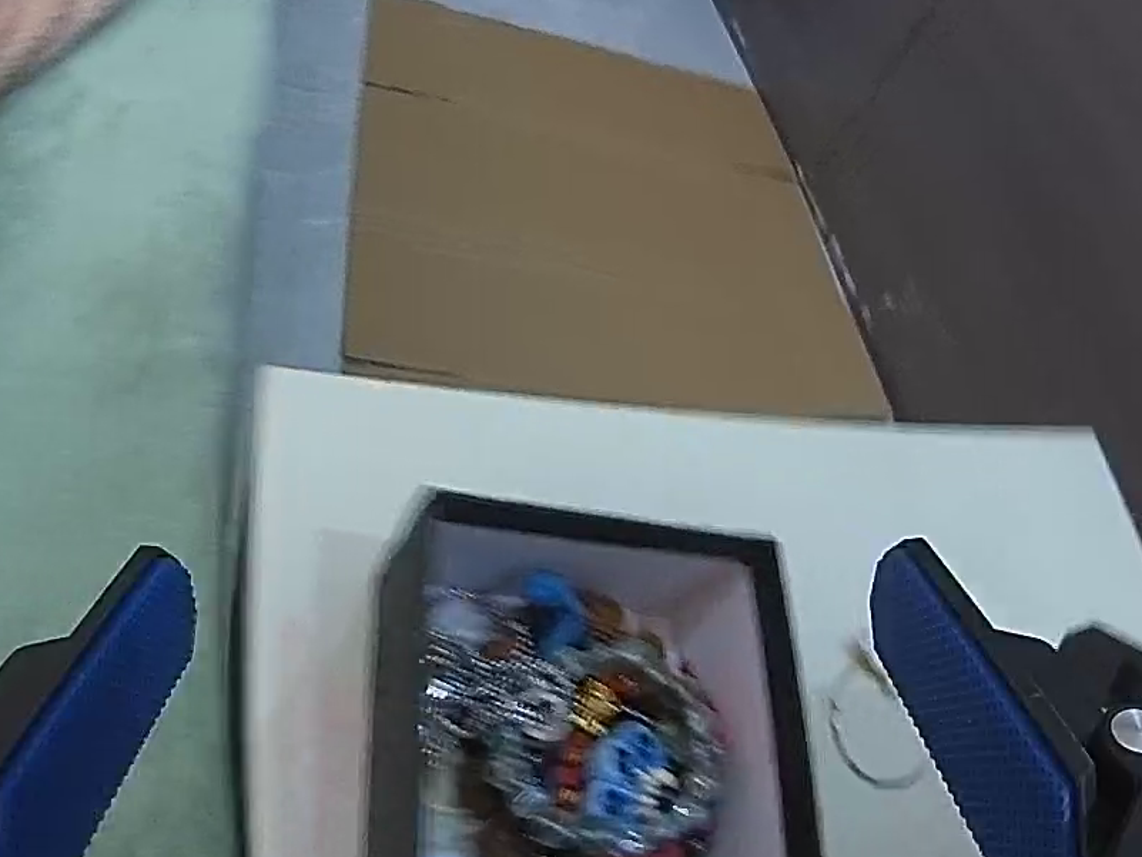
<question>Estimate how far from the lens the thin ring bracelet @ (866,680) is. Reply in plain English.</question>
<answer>It's 11.4 in away.</answer>
